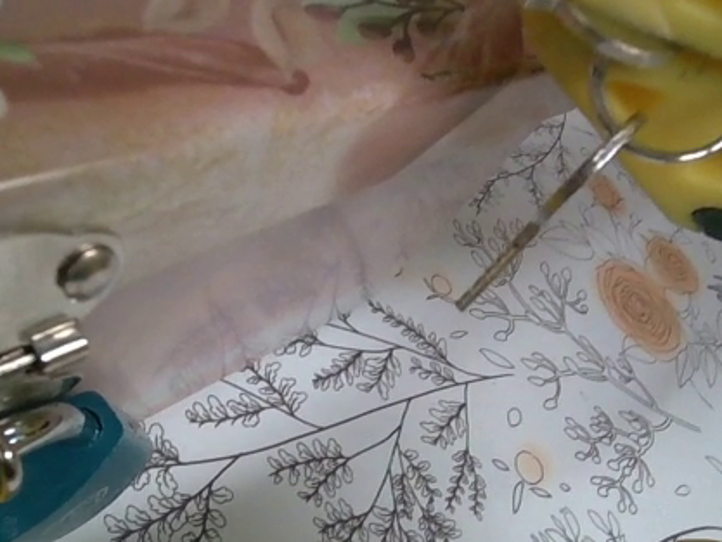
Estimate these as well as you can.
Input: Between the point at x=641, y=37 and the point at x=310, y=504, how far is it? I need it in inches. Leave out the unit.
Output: 4.1
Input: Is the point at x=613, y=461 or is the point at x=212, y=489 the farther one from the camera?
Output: point at x=613, y=461
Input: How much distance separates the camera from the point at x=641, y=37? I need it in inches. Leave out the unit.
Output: 2.5
